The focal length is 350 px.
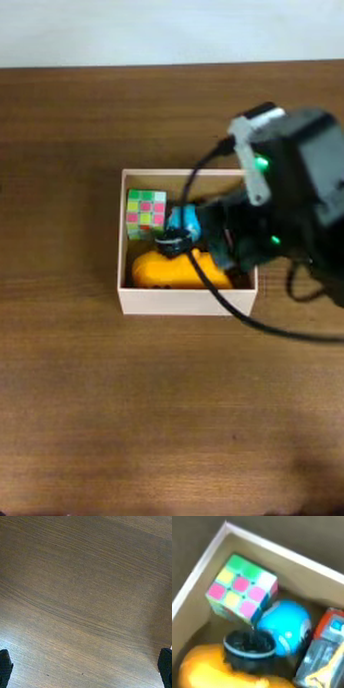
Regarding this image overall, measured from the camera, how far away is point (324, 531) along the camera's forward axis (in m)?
0.467

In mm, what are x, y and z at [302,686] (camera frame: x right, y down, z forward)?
(44, 83, 340)

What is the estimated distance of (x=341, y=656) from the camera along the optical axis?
1.084 feet

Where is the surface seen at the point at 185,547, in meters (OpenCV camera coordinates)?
(-0.092, -0.068, 0.473)

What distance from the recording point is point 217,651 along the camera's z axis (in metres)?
0.362

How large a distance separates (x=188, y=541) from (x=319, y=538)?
17.0 cm

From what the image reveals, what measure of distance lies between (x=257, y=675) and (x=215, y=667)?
4.2cm

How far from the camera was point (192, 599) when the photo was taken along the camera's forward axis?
356 mm

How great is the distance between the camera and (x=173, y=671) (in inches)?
15.71

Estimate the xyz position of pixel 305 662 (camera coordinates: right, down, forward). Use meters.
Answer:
(0.047, 0.060, 0.344)

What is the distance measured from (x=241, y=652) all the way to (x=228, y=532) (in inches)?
4.68

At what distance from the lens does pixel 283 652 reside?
0.366 metres

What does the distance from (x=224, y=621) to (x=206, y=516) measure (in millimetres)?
151

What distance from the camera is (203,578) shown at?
0.359m

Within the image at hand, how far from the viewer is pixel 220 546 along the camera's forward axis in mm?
360

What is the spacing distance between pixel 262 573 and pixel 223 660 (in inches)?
4.04

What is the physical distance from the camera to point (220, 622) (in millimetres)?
431
